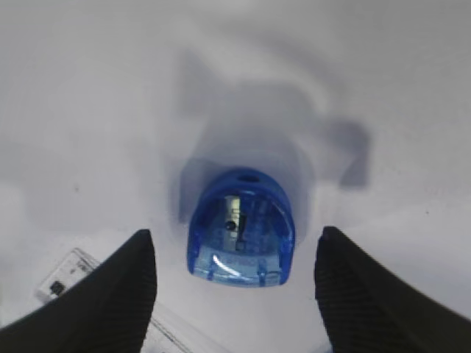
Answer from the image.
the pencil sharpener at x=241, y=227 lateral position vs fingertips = Right by 0.1 in.
